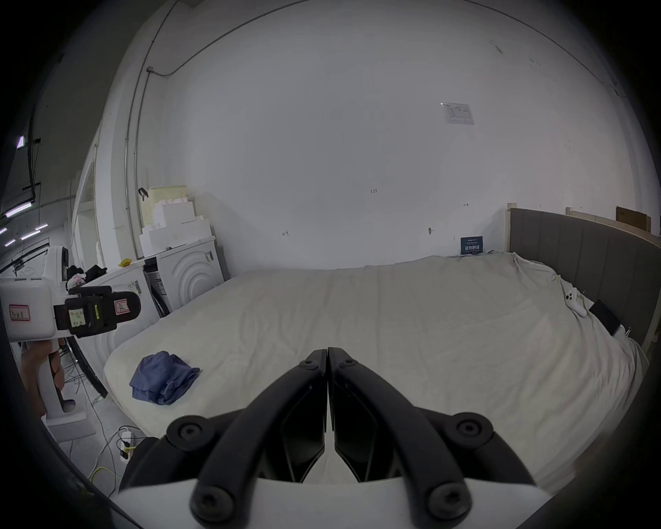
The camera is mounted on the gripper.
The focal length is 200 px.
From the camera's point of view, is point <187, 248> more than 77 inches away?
No.
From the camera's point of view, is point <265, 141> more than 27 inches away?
Yes.
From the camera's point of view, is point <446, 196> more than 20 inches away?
Yes.
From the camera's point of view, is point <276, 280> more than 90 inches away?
No.
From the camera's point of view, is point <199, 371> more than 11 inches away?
Yes.
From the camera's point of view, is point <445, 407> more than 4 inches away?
Yes.
